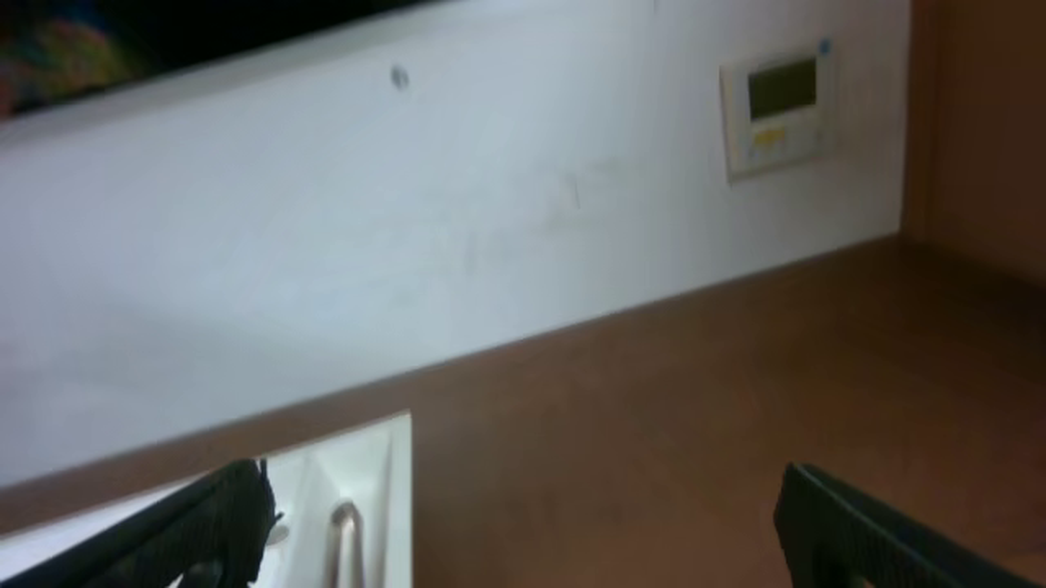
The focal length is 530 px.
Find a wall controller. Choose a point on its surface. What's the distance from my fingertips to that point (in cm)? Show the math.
Where the fingertips would meet: pixel (517, 486), depth ≈ 9.5 cm
Wall controller: pixel (778, 87), depth ≈ 59.1 cm
Ahead = object depth - fingertip depth = 59.1 - 9.5 = 49.6 cm
Right of the fingertips ≈ 29.3 cm
Down from the fingertips ≈ -26.5 cm
Total distance = sqrt(ahead^2 + right^2 + down^2) = sqrt(49.6^2 + 29.3^2 + (-26.5)^2) = 63.4 cm
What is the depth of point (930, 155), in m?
0.624
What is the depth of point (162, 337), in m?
0.624
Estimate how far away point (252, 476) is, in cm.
8.9
